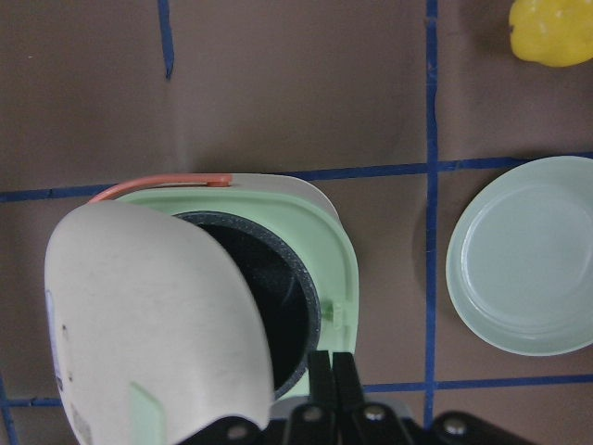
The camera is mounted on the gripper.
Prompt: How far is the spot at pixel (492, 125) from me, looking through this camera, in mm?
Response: 404 millimetres from the camera.

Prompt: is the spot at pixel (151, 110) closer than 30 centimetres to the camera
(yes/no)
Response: No

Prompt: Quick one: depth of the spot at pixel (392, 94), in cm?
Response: 40.0 centimetres from the camera.

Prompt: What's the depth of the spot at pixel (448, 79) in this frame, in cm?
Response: It's 39.6 centimetres away.

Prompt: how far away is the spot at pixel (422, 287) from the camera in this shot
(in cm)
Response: Estimated at 44.2 centimetres.

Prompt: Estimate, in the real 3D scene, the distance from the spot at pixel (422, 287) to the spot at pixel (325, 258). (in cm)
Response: 21.8 centimetres

